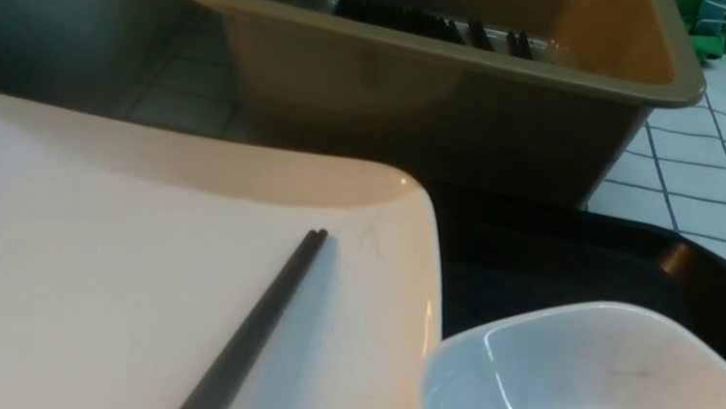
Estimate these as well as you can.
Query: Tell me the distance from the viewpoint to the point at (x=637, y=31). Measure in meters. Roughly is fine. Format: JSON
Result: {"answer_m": 0.47}
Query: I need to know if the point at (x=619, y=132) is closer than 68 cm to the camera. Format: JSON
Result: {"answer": true}
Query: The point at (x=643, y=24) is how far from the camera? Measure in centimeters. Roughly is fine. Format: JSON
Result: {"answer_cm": 46}
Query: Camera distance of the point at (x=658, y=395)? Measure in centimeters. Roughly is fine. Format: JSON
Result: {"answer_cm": 30}
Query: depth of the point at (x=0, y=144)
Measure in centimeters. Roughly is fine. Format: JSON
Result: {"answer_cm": 39}
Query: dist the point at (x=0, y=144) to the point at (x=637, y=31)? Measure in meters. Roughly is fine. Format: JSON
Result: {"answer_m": 0.32}
